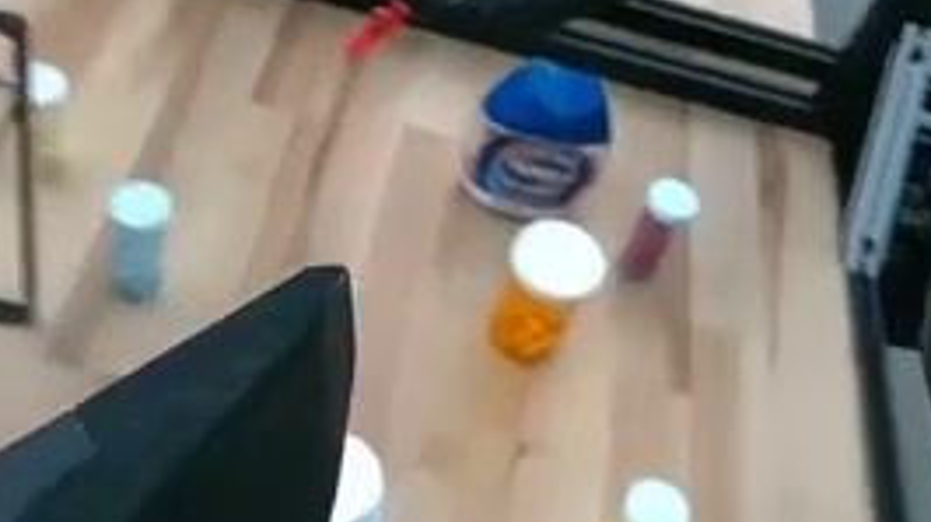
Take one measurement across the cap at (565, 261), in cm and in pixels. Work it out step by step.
Real size ≈ 4.6 cm
Endpoints: (509, 261), (603, 261)
Size in pixels = 603 - 509 = 94 px
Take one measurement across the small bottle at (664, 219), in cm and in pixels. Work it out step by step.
Real size ≈ 6.0 cm
Endpoints: (640, 277), (681, 180)
Size in pixels = √((681 - 640)² + (277 - 180)²) = 105 px
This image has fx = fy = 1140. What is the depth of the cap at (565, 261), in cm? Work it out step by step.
Distance = focal length · real size / size in pixels = 1140 · 4.6 / 94 = 55.8 cm
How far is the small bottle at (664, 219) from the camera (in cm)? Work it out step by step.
Distance = focal length · real size / size in pixels = 1140 · 6.0 / 105 = 65.1 cm
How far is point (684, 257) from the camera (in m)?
0.64
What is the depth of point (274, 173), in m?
0.61
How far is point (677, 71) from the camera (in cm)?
72.9
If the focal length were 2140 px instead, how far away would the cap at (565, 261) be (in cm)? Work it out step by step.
Distance = focal length · real size / size in pixels = 2140 · 4.6 / 94 = 104.7 cm
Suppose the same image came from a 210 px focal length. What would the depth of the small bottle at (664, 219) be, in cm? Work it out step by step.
Distance = focal length · real size / size in pixels = 210 · 6.0 / 105 = 12.0 cm
